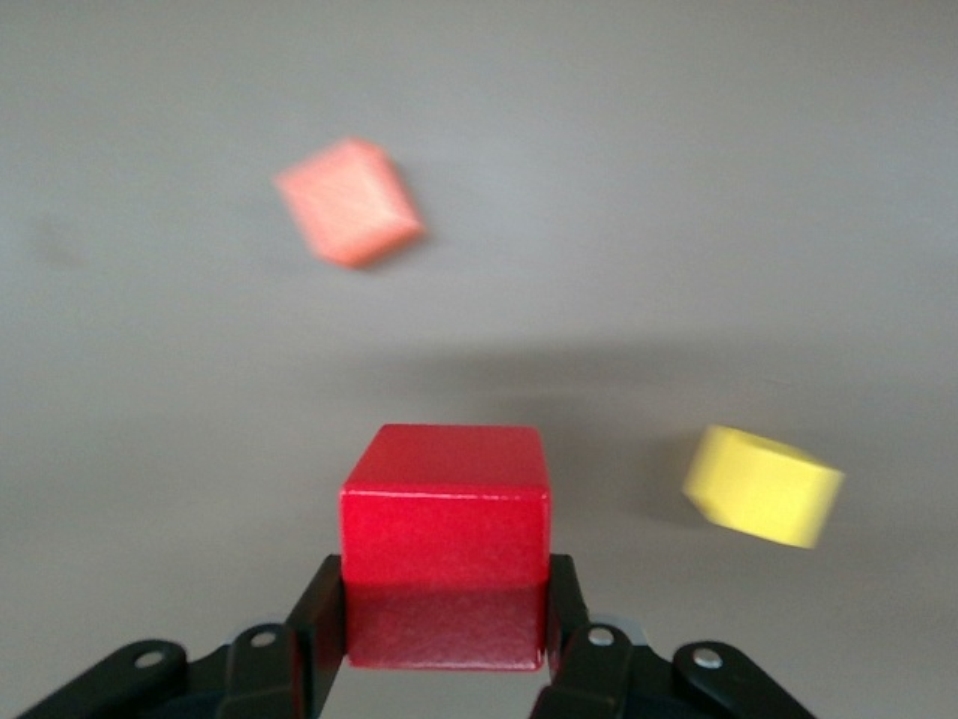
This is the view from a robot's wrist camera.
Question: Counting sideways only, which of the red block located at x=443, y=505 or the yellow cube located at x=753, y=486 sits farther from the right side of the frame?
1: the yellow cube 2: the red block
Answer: 2

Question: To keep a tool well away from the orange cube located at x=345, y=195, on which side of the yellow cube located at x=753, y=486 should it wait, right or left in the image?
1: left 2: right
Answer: 2

